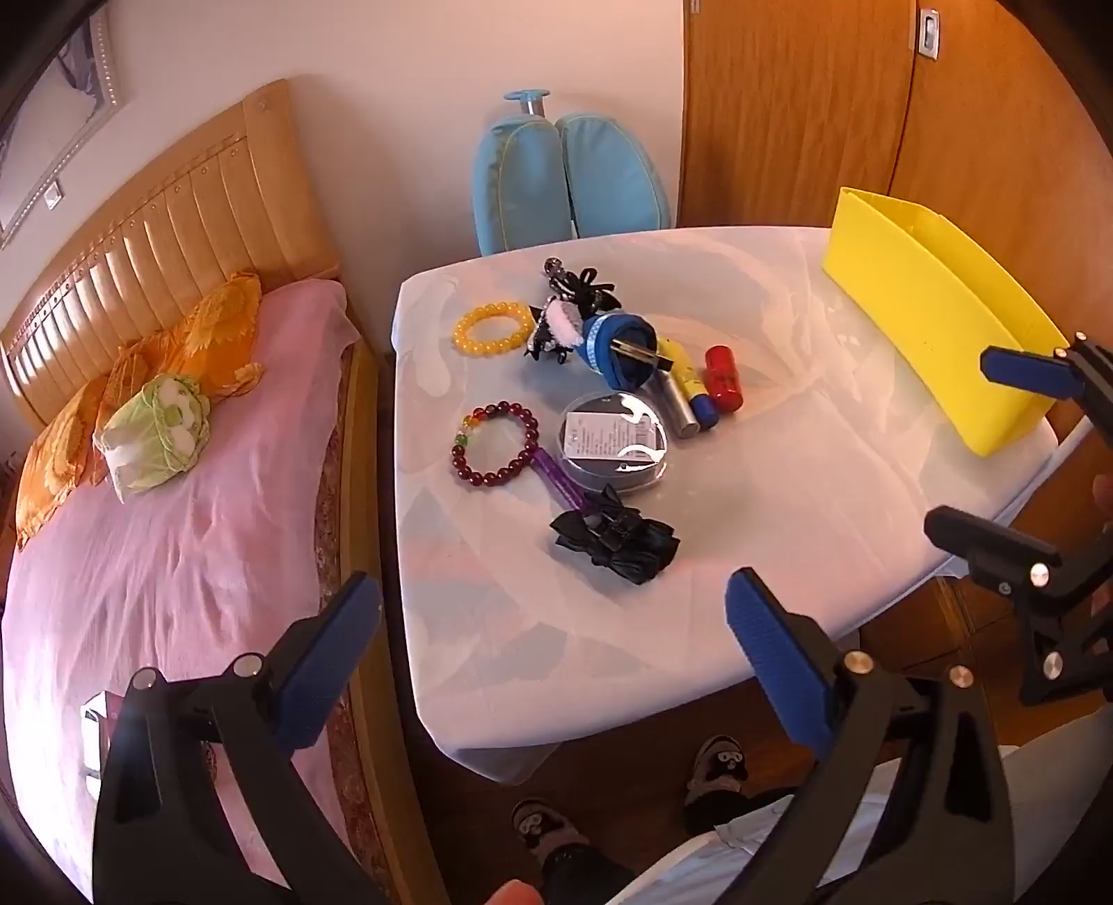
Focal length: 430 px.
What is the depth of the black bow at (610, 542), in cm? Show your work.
True size ≈ 4.1 cm
Edges: (595, 565), (634, 508)
Size in pixels = √((634 - 595)² + (565 - 508)²) = 69 px
Depth = focal length × true size / size in pixels = 430 × 4.1 / 69 = 25.6 cm
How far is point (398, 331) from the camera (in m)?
0.403
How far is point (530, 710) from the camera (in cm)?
21.4
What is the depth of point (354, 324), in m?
1.131
